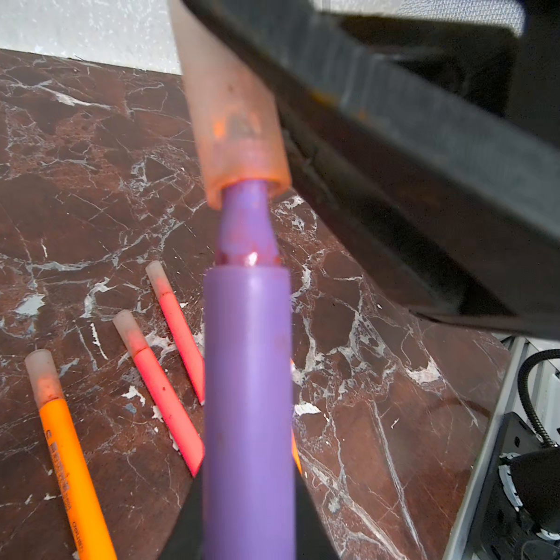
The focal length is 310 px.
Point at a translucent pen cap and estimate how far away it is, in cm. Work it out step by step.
Location: (126, 323)
Opposite edges: (119, 312), (140, 351)
Span in the image = √((140 − 119)² + (351 − 312)²) = 44 px
Actual span ≈ 3.5 cm
Distance = focal length × actual span ÷ span in the image = 310 × 3.5 ÷ 44 = 24.7 cm
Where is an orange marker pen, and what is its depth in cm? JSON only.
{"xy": [73, 475], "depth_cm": 18.3}
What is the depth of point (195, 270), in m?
0.329
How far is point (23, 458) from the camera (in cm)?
18.8
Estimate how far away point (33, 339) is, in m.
0.228
